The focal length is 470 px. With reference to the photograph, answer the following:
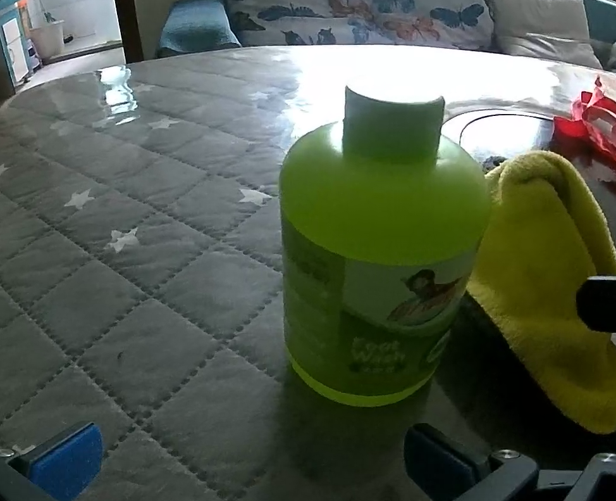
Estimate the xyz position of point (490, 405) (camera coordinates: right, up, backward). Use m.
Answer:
(0.077, -0.061, -0.176)

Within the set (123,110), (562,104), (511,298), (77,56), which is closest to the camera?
(511,298)

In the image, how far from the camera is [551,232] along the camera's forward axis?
0.587 ft

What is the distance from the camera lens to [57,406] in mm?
170

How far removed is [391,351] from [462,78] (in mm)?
446

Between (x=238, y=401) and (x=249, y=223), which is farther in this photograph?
(x=249, y=223)

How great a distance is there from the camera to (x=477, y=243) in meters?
0.132

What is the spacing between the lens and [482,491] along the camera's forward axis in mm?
75

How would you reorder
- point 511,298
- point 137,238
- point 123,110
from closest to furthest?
point 511,298 < point 137,238 < point 123,110

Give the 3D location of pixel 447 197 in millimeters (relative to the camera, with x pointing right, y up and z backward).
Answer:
(38, 15, -123)

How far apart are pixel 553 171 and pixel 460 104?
26.7cm

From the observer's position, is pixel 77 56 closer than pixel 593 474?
No

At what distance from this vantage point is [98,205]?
0.284m

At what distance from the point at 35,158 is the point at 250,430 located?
0.317m

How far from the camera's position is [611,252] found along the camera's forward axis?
0.172 m

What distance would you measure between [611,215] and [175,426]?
325 millimetres

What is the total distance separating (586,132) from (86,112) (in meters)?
0.484

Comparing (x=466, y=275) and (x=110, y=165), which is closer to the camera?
(x=466, y=275)

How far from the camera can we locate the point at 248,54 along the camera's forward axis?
0.533 meters

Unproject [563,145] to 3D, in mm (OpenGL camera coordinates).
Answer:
(236, 102, -381)

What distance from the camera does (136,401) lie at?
17.4 centimetres

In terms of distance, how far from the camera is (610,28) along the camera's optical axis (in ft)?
6.061

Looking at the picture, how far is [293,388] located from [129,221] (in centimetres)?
15.4
